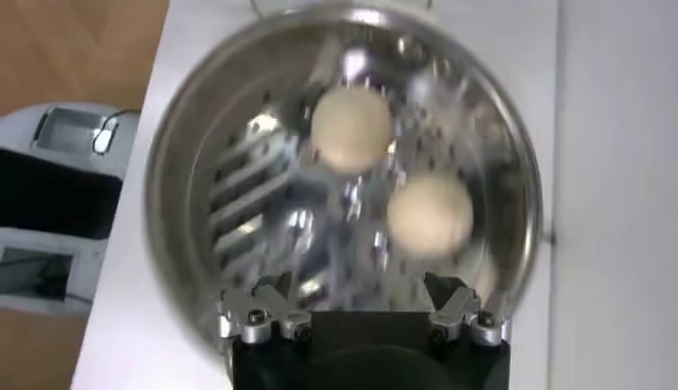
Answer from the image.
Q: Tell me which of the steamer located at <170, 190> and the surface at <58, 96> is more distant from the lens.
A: surface at <58, 96>
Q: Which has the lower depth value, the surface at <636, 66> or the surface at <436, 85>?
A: surface at <436, 85>
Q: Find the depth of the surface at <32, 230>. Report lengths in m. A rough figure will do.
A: 0.79
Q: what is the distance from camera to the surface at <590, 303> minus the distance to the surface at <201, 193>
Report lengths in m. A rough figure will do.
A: 0.15
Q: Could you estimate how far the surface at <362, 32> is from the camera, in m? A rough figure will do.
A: 0.31
